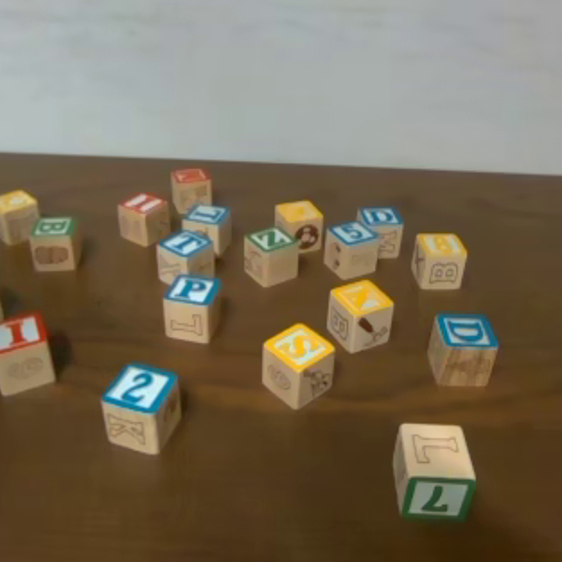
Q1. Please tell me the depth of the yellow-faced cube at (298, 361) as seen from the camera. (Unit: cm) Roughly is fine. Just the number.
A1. 31

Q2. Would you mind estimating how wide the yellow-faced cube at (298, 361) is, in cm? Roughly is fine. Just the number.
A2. 5

